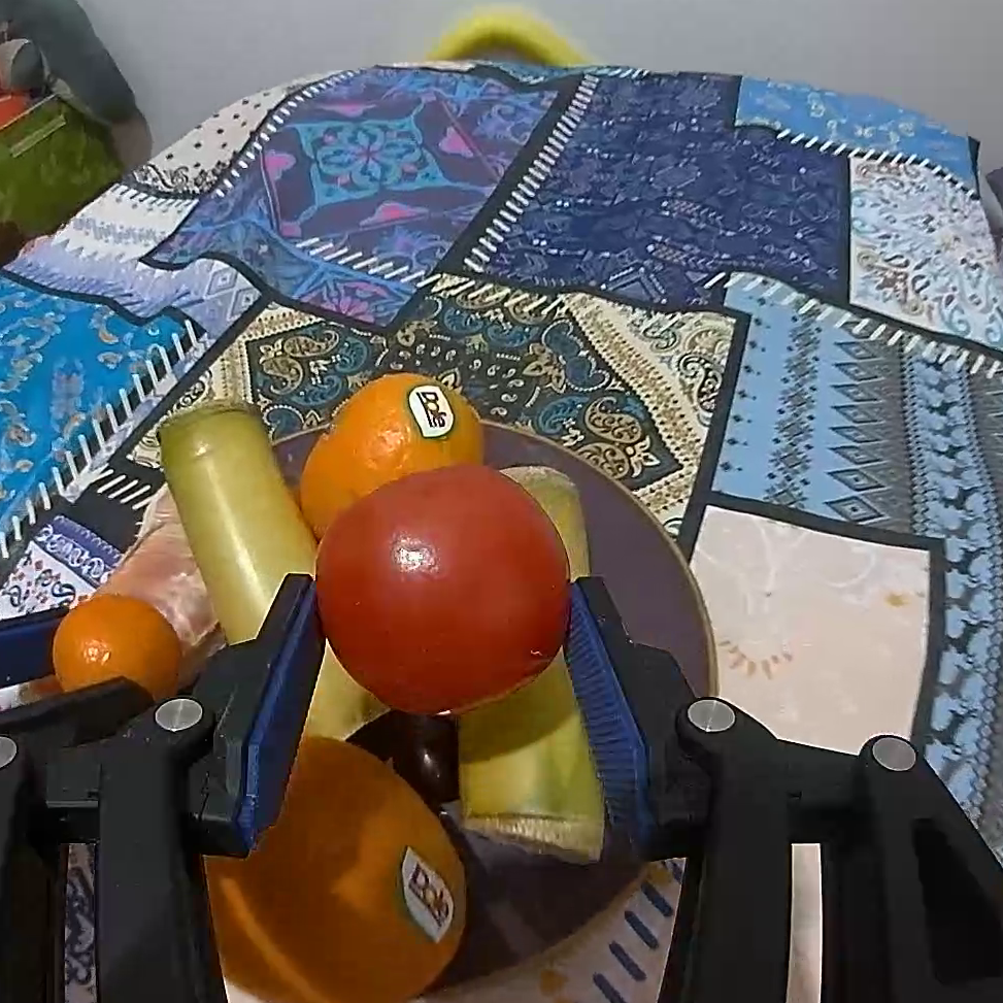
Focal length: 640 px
If the left and right halves of the photo were swapped, would the part of the patchwork cloth at (728,289) end up in the right half? Return JSON. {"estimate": "no"}
Is the patchwork cloth at (728,289) closer to the right or left edge of the photo? Return JSON. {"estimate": "right"}
